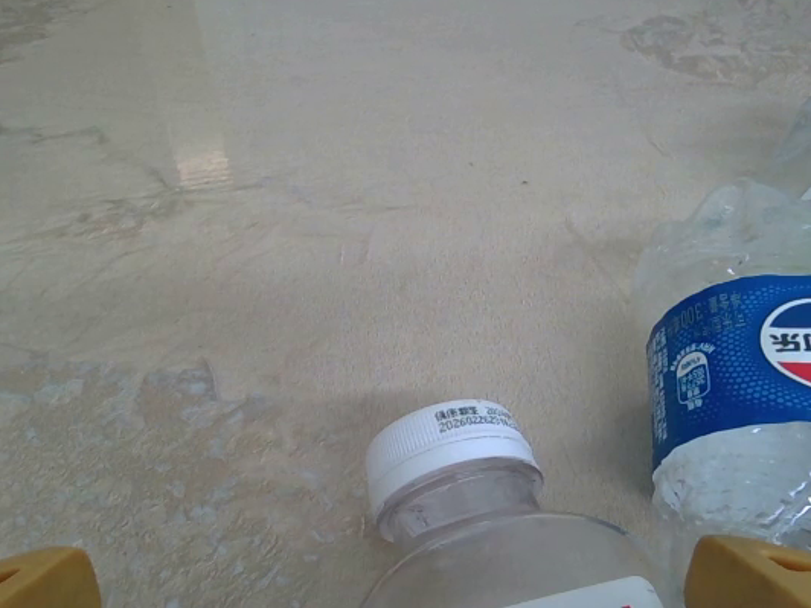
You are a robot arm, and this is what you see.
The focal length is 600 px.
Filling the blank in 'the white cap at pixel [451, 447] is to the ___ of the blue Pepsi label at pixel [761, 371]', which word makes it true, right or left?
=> Left
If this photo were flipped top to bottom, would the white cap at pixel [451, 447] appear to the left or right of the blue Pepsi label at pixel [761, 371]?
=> Left
